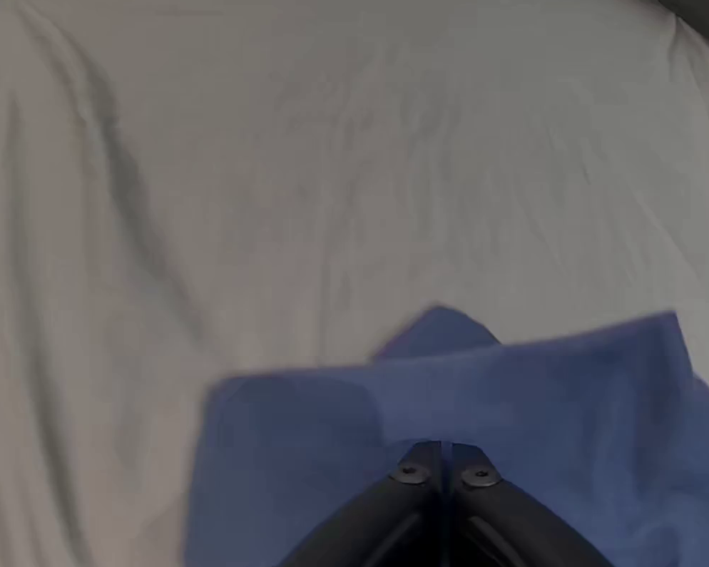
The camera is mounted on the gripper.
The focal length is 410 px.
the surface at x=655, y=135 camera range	294 millimeters
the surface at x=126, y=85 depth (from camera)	298 millimeters
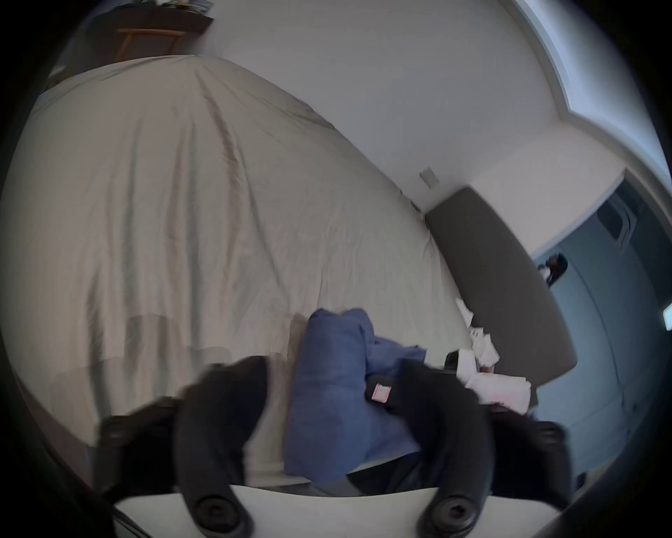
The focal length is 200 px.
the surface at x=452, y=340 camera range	582 millimeters
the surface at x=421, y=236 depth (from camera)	1011 millimeters
